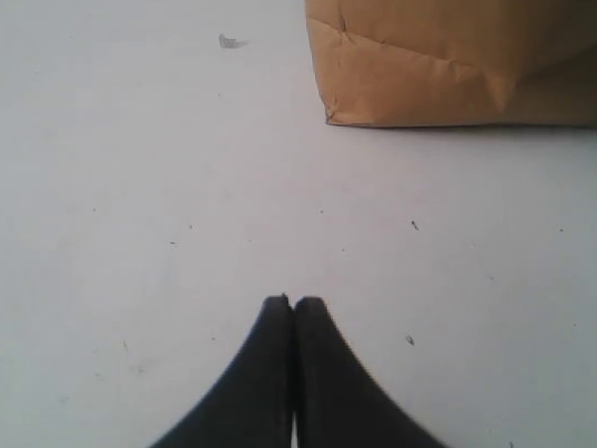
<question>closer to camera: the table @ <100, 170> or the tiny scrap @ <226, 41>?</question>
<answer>The table.</answer>
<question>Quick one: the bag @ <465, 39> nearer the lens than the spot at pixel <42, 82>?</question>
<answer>Yes.</answer>
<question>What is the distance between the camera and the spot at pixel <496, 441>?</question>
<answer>0.203 metres.</answer>
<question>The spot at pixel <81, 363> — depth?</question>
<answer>0.240 metres.</answer>
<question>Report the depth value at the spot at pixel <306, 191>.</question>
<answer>0.312 metres.</answer>
